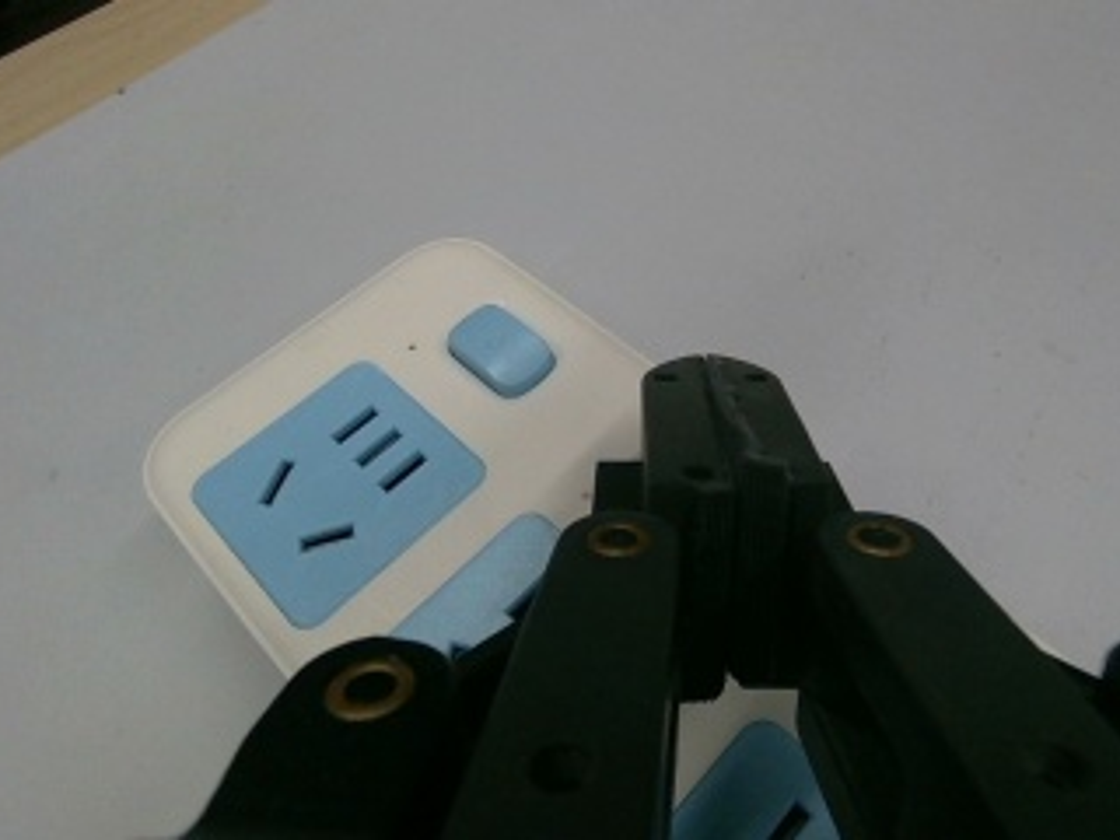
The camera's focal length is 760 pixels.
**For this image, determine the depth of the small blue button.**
12.4 centimetres

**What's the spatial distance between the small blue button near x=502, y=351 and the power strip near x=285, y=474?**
3.8 centimetres

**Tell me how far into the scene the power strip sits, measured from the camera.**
11.6 centimetres

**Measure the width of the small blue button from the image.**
1.2 centimetres

